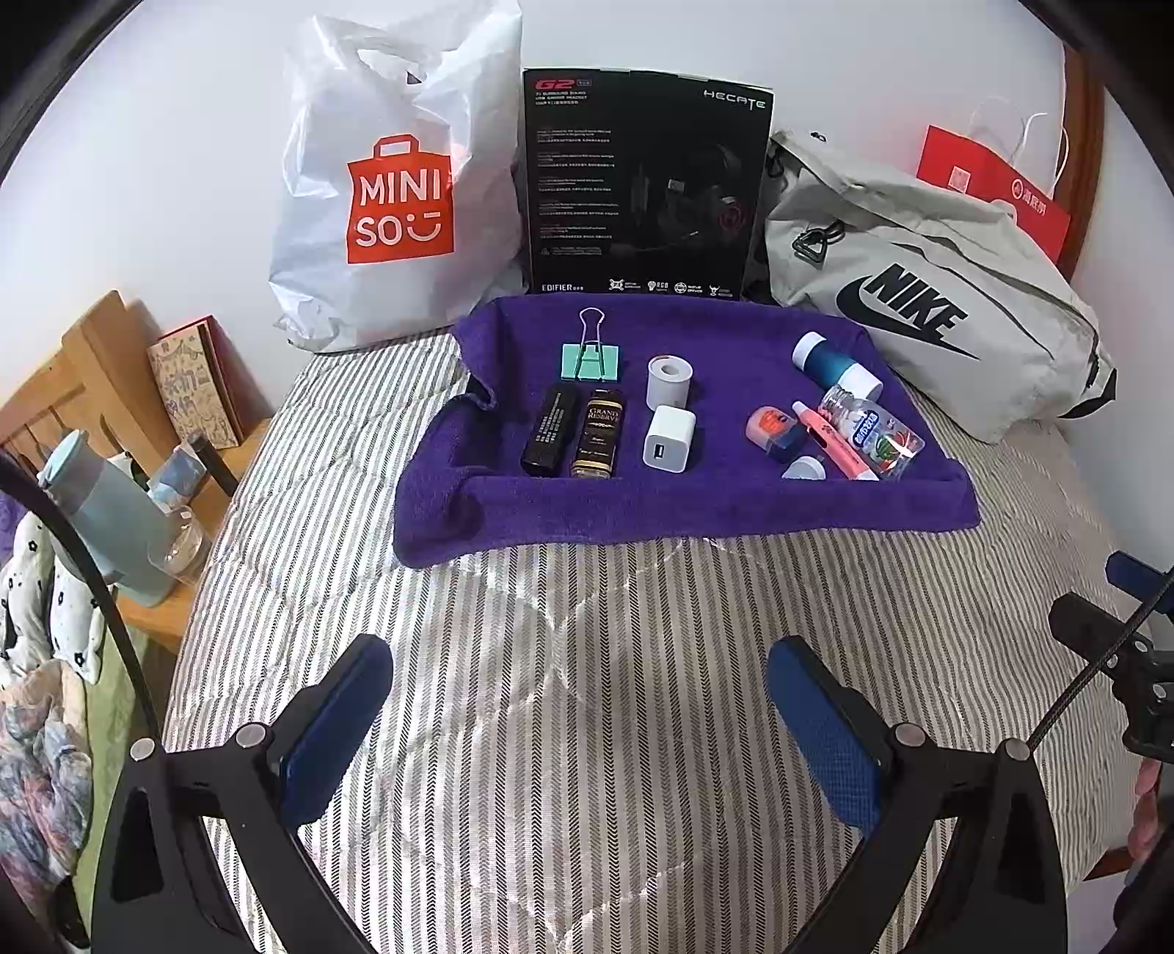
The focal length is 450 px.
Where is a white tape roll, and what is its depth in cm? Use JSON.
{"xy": [670, 376], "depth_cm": 27.9}
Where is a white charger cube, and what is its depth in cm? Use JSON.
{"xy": [670, 432], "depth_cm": 25.3}
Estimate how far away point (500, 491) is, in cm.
22.3
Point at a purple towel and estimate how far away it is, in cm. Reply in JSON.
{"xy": [467, 494], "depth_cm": 22.1}
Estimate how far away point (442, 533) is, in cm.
22.3
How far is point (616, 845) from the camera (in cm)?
15.1
